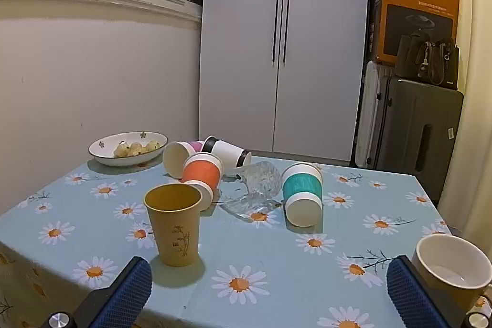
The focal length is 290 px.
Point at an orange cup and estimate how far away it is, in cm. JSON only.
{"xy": [203, 169], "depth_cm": 48.3}
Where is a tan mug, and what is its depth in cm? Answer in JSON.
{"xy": [450, 264], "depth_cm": 30.0}
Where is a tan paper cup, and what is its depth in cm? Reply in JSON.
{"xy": [174, 227], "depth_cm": 31.6}
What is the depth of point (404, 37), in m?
1.15
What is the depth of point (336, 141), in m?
1.81
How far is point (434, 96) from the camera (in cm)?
111.3
